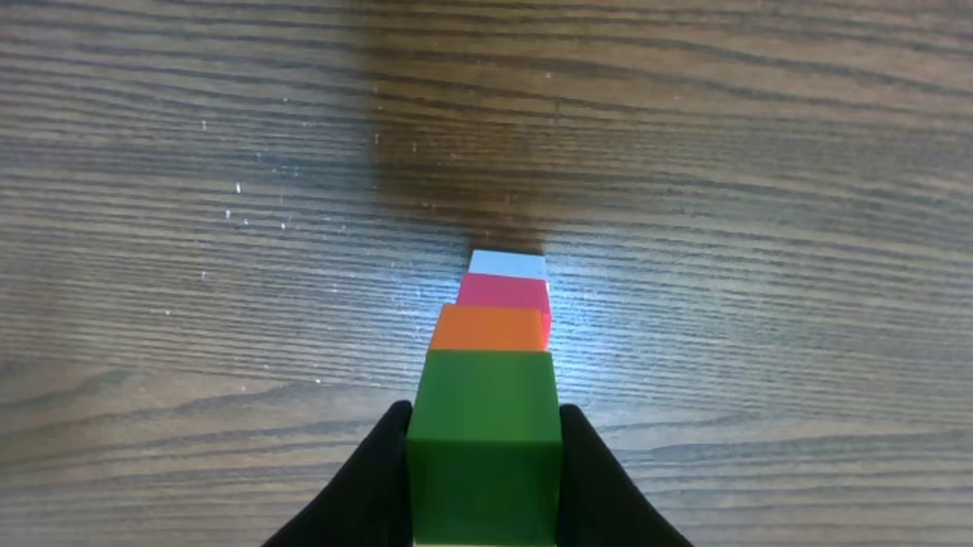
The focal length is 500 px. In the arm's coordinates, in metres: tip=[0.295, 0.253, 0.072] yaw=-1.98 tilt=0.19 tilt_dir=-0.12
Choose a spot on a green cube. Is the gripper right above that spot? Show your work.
Green cube: at (485, 403)
Spot straight below the gripper: (485, 431)
Offset right in the picture ≈ 0.000 m
Offset up in the picture ≈ 0.012 m
Picture right, in the arm's axes = (cos(yaw), sin(yaw)) = (cos(-1.98), sin(-1.98)) = (-0.398, -0.917)
Picture up, in the arm's axes = (-sin(yaw), cos(yaw)) = (0.917, -0.398)
Move = offset right · picture right + offset up · picture up = 0.000 · (-0.398, -0.917) + 0.012 · (0.917, -0.398) = (0.011, -0.005) m
New position = tip + move = (0.295, 0.253) + (0.011, -0.005) = (0.306, 0.248) m
Distance to move = √(0.011² + (-0.005)²) = 0.012 m
Lined up (within 0.02 m)? 0.012 < 0.02, so yes
